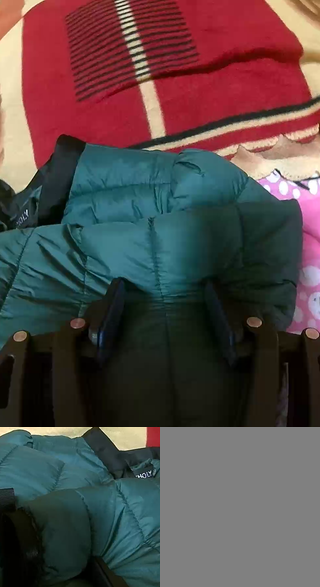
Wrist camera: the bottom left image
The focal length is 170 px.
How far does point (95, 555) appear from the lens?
0.11 meters

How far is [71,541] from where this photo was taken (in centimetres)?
10.0

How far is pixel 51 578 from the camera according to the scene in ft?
0.30

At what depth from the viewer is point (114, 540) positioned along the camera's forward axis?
120mm

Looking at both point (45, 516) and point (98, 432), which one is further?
point (98, 432)

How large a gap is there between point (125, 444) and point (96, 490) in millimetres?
166

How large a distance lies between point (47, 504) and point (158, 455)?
232 mm

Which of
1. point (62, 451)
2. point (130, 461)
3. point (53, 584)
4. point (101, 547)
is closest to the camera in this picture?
point (53, 584)

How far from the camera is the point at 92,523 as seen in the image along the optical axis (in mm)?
114

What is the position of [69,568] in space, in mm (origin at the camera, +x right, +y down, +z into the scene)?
(-5, 37, 98)

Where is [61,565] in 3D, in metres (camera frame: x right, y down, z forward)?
(-0.010, 0.034, 0.095)

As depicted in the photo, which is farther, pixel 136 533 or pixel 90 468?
pixel 90 468

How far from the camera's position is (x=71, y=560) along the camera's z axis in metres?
0.10

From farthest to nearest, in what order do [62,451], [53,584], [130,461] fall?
[130,461] → [62,451] → [53,584]

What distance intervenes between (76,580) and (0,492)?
7.5cm

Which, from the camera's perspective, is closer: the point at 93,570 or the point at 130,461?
the point at 93,570

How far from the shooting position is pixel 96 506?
4.63 inches

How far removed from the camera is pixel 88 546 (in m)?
0.11

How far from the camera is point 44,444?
20.0cm

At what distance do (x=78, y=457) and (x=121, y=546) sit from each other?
13.0 centimetres

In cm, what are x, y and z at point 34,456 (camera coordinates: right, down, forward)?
(-3.9, -4.6, 14.5)

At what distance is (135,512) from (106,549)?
3.6 centimetres

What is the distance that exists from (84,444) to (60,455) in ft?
0.14
